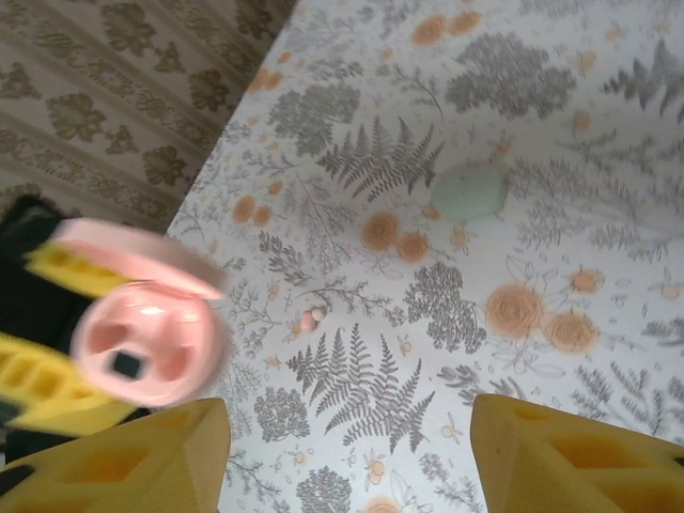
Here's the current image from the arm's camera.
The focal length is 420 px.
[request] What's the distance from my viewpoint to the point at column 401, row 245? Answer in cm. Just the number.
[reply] 39.2
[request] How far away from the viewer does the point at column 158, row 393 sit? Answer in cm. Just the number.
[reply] 13.6
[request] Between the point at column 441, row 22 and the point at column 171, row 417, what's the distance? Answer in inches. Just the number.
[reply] 19.3
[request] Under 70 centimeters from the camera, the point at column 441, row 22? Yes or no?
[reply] yes
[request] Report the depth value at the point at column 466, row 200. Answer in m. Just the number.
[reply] 0.338
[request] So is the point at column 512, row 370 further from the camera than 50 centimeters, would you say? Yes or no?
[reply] no
